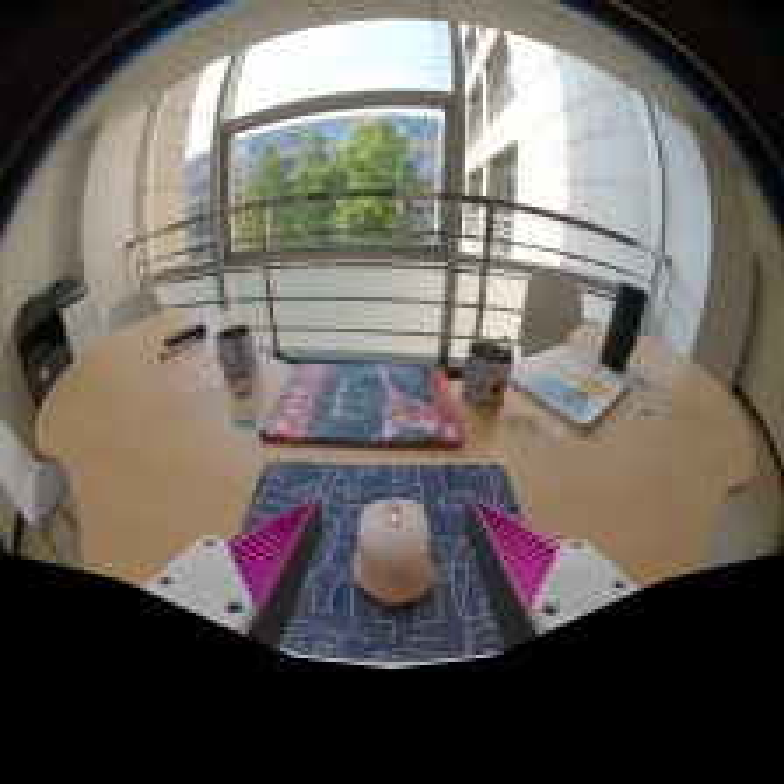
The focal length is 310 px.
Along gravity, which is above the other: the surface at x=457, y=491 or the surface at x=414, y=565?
the surface at x=414, y=565
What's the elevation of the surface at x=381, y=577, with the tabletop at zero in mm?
about 33 mm
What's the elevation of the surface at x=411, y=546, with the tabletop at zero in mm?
about 44 mm
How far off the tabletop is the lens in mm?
about 285 mm
